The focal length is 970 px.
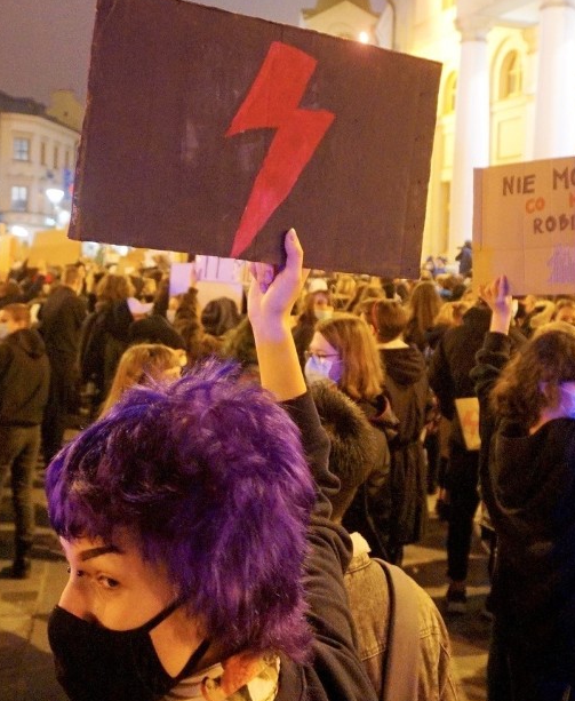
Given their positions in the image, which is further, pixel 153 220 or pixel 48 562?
pixel 48 562

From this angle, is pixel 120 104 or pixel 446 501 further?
pixel 446 501

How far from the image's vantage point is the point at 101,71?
2.06 metres

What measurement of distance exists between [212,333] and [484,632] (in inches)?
163

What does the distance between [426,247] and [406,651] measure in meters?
40.9

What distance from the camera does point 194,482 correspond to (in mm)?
1135

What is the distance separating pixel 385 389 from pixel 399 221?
3.02m

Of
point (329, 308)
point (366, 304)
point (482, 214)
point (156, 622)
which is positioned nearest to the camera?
point (156, 622)

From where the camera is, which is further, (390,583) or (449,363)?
(449,363)

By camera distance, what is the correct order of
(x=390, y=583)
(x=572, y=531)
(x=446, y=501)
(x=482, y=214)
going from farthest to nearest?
(x=446, y=501) > (x=482, y=214) > (x=572, y=531) > (x=390, y=583)

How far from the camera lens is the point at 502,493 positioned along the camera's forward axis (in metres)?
3.18

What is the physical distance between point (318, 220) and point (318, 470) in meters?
0.64

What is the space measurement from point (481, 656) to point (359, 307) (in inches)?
96.9

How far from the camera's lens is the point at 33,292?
40.8ft

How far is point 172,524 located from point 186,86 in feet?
4.21

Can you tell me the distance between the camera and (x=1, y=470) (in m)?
6.81

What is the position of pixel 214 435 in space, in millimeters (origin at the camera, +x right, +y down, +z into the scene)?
(-87, 102, 1164)

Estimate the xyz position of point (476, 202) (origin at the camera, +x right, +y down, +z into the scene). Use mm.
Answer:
(886, -691, 4602)

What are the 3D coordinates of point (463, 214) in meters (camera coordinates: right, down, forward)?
(5.93, -4.57, 33.00)

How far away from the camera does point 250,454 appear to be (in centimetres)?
118

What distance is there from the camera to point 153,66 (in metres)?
2.11

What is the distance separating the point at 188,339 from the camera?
7.89 meters

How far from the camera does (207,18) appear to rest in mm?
2149
